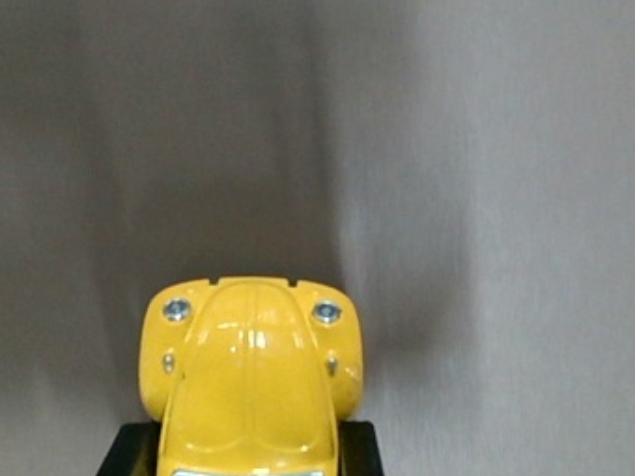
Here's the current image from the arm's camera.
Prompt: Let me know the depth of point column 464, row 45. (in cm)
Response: 16 cm

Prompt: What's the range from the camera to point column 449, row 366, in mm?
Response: 175 mm

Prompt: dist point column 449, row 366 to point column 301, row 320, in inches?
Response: 2 in

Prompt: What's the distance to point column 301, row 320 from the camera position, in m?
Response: 0.15 m

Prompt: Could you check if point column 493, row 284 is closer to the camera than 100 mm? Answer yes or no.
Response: no

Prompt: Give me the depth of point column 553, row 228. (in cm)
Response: 17 cm

